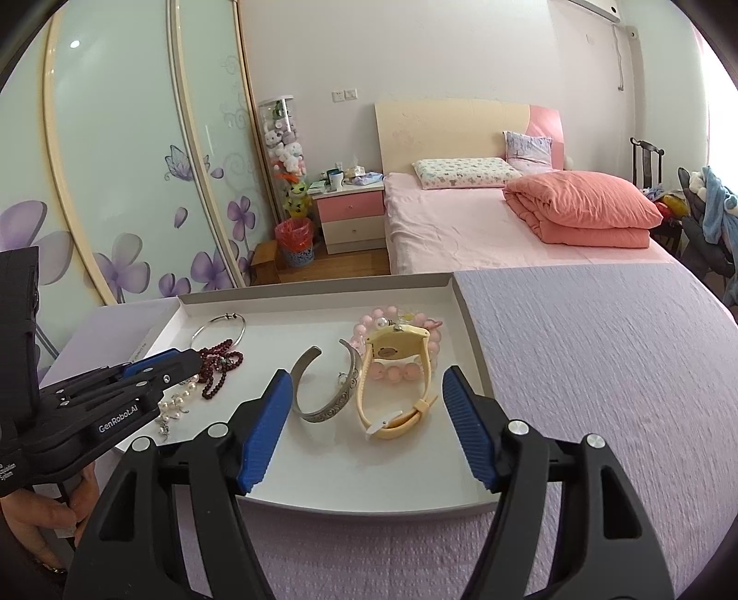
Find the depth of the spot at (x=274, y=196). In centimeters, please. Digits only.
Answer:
211
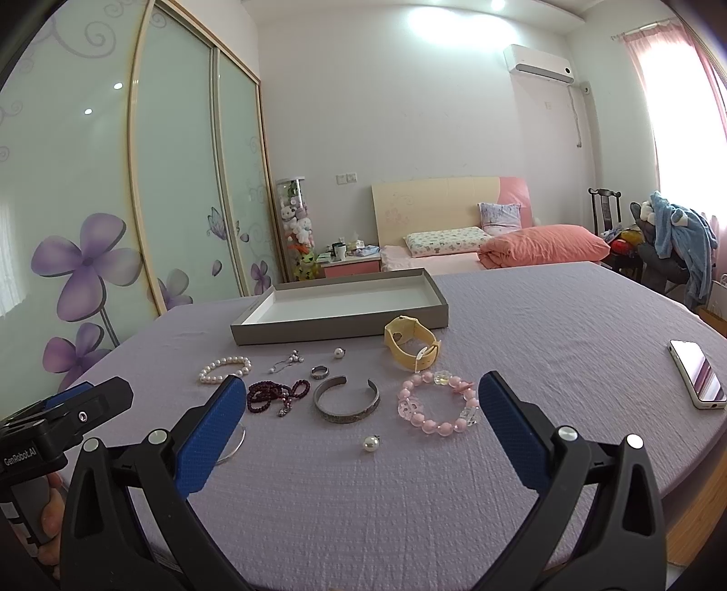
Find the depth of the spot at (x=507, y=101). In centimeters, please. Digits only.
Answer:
200
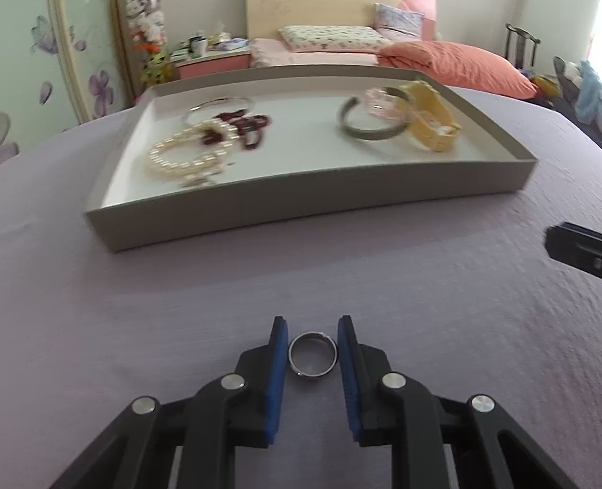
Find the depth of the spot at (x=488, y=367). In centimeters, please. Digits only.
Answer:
12
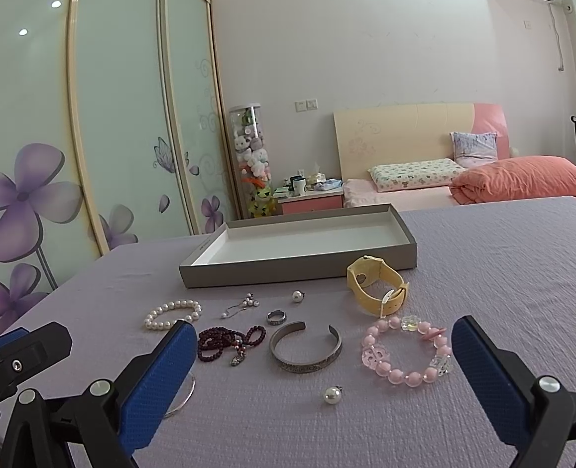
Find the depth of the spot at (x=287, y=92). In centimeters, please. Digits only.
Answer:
230
